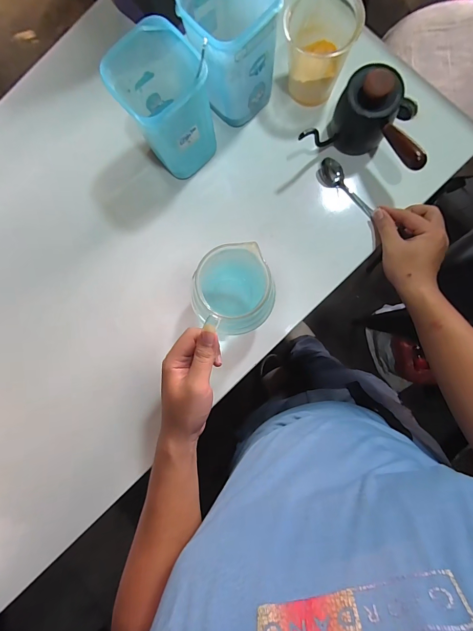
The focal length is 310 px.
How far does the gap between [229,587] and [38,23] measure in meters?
2.310

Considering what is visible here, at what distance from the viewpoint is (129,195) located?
0.487 m

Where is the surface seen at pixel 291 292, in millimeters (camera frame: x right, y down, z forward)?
(83, -35, 475)

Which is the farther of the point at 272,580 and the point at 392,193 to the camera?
the point at 392,193

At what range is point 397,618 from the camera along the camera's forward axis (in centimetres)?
15.1

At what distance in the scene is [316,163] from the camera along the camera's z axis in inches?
18.39

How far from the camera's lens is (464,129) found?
1.469ft

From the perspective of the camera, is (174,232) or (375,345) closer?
(174,232)

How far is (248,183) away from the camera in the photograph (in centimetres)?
47.1

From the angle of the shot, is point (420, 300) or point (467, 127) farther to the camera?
point (467, 127)

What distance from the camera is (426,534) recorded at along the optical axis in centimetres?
18.6

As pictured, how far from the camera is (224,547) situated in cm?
22.9

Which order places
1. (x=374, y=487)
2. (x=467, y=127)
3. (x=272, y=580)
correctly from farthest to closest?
(x=467, y=127)
(x=374, y=487)
(x=272, y=580)

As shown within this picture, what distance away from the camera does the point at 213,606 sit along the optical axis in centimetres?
18.7

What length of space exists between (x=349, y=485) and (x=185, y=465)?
164 millimetres

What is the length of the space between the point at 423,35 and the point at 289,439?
0.836 m

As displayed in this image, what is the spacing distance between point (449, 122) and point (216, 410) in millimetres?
600

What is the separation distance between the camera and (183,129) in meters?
0.377

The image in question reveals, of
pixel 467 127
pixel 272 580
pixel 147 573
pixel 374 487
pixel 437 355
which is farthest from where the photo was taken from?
pixel 467 127

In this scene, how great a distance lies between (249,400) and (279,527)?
109.6 centimetres

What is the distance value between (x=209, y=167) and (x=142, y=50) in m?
0.155

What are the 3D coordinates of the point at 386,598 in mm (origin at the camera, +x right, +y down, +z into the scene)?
(76, 144, 160)

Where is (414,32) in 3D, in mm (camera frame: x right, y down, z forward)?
(367, -583, 645)
